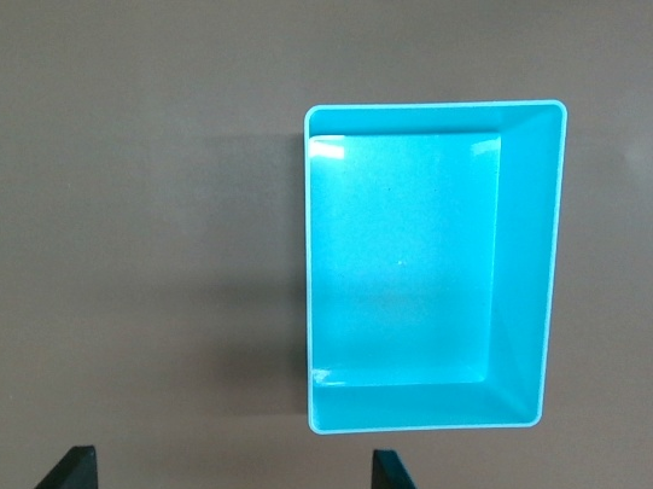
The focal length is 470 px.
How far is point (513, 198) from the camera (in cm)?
50.2
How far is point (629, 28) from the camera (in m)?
0.505
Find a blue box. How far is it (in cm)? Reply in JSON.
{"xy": [433, 198], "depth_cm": 53.4}
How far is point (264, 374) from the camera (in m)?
0.568
